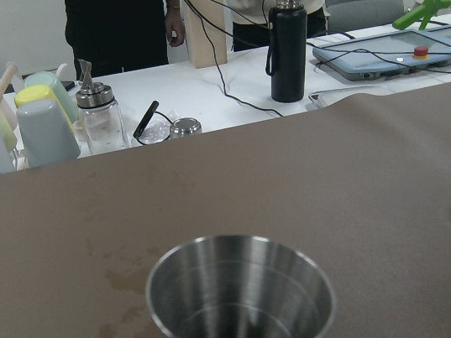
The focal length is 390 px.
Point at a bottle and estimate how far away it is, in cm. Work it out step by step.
Location: (287, 17)
Edges: (271, 42), (305, 43)
Apparent span = √((305 - 271)² + (43 - 42)²) = 34 px
True span ≈ 6.9 cm
Depth = focal length · true span / apparent span = 390 · 6.9 / 34 = 79.1 cm
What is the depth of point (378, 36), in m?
1.054
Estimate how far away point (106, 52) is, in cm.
141.4
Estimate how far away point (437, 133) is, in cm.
46.7
